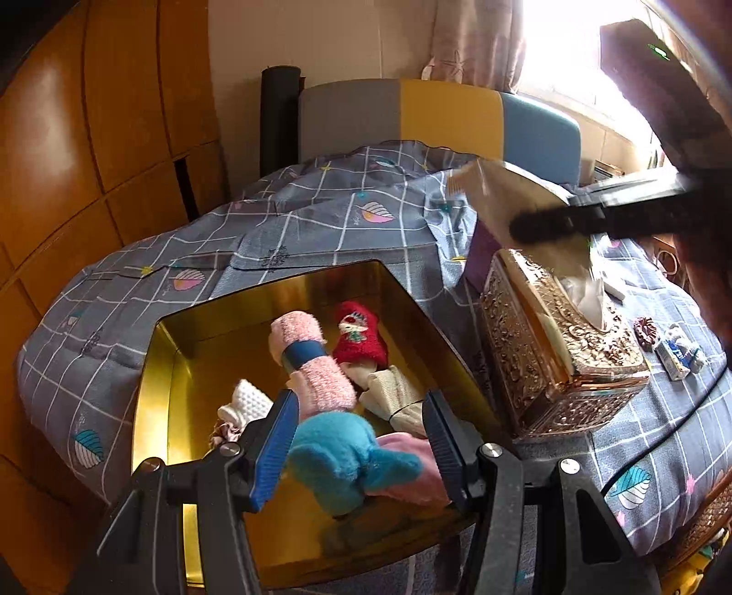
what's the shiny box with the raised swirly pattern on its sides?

it's an ornate tissue box.

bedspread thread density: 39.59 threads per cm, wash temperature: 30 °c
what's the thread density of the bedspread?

the bedspread's thread density is 39.59 threads per cm.

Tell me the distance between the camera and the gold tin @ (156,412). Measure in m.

0.209 meters.

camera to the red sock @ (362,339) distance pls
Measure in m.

0.250 meters.

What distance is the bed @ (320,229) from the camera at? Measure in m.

0.483 meters.

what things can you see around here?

there's a bed with a checked cover, a gold tray of soft fuzzy items, a decorated tissue box, a curtain and some black gripper jaws.

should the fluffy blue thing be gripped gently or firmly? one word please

gently

